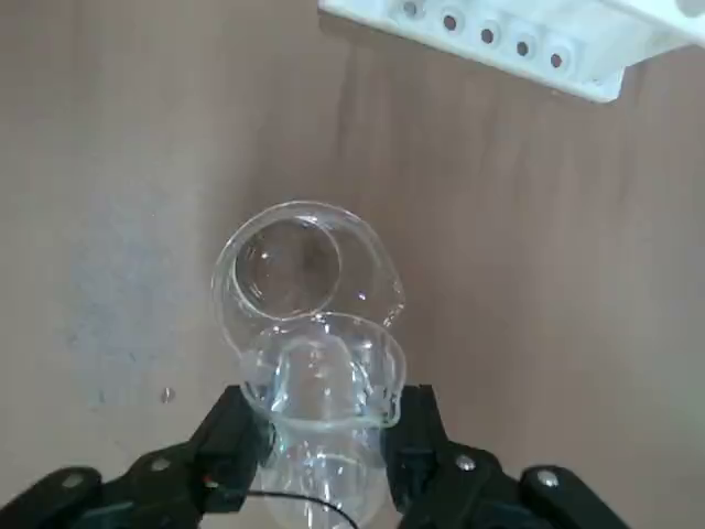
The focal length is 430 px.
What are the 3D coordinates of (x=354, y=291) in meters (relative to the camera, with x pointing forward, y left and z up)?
(0.284, 0.001, -0.015)

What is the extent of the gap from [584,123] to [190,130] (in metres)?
0.27

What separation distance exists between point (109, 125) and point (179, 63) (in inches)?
2.07

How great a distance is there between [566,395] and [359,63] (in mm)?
294

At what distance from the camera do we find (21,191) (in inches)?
9.14

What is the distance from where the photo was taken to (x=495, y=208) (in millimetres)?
303

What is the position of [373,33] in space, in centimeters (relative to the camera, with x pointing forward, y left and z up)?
(26.7, -1.1, 14.8)

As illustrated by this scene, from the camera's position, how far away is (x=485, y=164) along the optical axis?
0.30 meters

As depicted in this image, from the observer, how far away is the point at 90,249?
24.4 centimetres

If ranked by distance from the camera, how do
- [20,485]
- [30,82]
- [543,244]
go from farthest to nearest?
[543,244] > [20,485] > [30,82]

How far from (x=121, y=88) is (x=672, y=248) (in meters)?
0.42

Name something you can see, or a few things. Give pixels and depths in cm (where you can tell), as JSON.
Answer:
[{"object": "graduated cylinder", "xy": [292, 266], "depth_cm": 27.1}, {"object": "beaker", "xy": [325, 369]}]

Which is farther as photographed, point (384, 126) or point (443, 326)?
point (443, 326)

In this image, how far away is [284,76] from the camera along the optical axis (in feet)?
0.84

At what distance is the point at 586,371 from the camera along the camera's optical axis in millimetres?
342

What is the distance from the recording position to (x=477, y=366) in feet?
1.04

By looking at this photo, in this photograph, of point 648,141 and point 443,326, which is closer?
point 443,326

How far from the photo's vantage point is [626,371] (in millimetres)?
352
